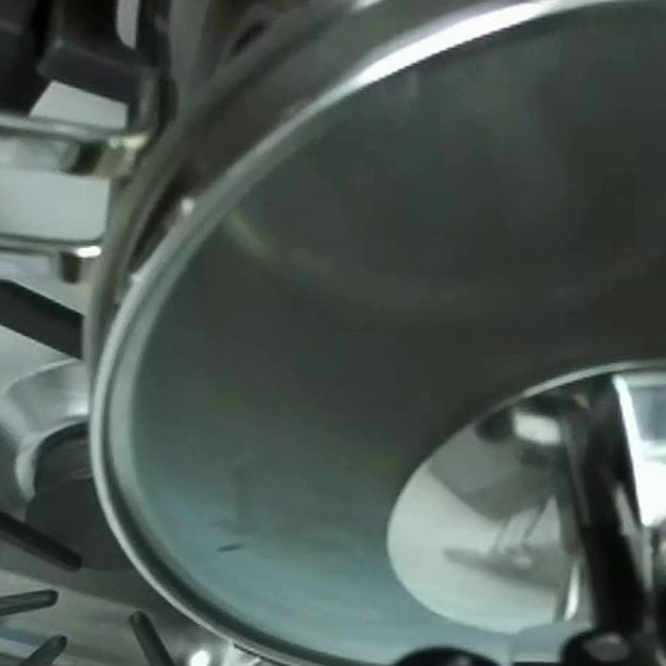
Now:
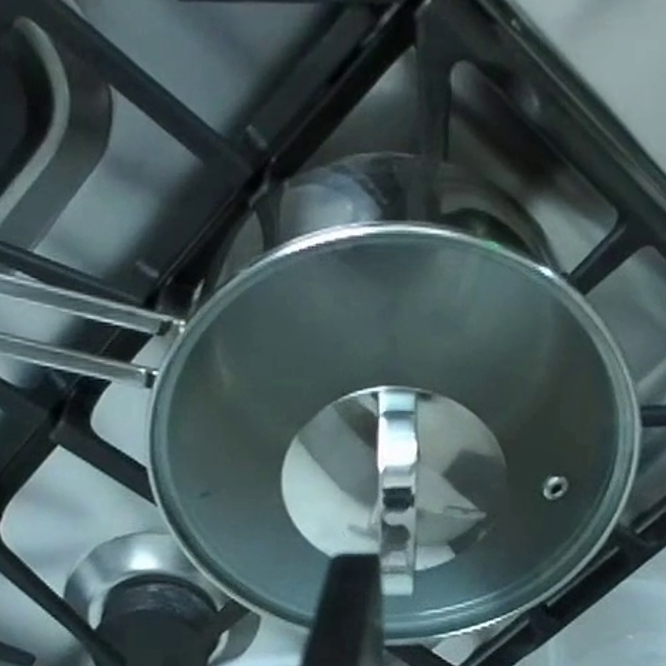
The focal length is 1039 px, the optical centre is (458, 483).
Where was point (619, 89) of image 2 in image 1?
out of view
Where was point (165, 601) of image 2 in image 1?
hidden
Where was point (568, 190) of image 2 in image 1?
out of view
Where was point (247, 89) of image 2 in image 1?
out of view
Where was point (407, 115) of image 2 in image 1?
out of view
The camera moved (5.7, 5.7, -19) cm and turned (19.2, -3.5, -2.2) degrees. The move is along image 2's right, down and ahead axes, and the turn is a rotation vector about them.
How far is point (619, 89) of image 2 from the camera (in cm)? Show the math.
In image 1: out of view, so can't triangulate
Depth by eye ≈ 43.5 cm
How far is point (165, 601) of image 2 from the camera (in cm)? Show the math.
In image 1: hidden, so can't triangulate
Depth by eye ≈ 59.1 cm
